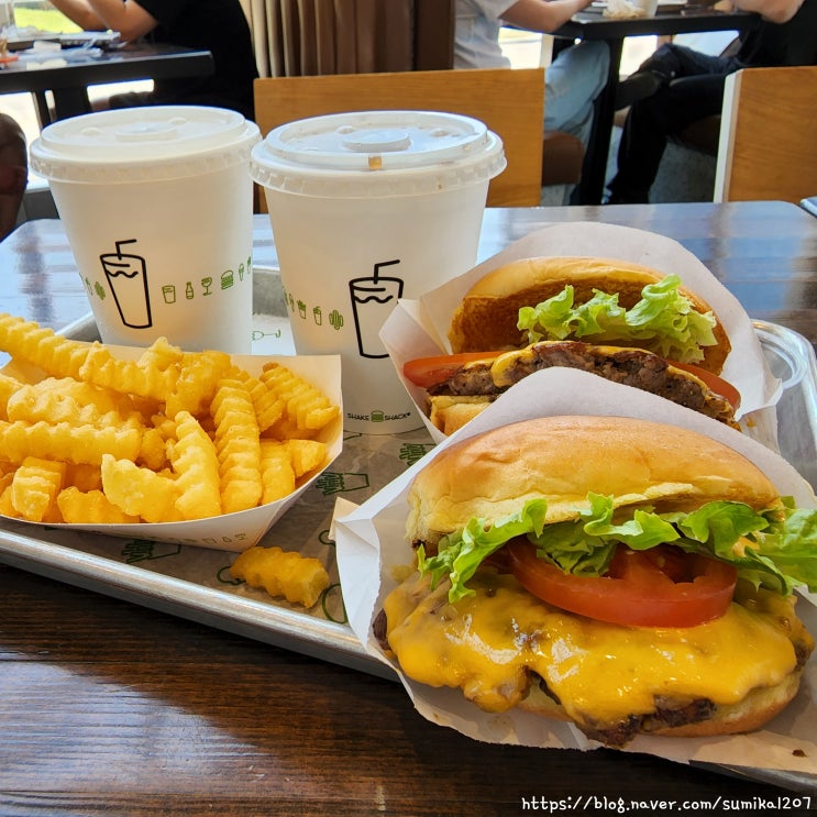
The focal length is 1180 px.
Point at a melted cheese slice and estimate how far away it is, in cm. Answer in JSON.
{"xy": [582, 651], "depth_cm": 30.7}
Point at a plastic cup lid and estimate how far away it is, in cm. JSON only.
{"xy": [377, 154], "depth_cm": 42.4}
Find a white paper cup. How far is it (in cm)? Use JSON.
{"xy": [371, 234], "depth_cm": 42.7}
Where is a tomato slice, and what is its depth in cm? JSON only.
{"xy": [632, 586], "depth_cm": 31.1}
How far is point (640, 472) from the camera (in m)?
0.320
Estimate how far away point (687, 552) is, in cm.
32.5
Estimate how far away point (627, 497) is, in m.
0.314
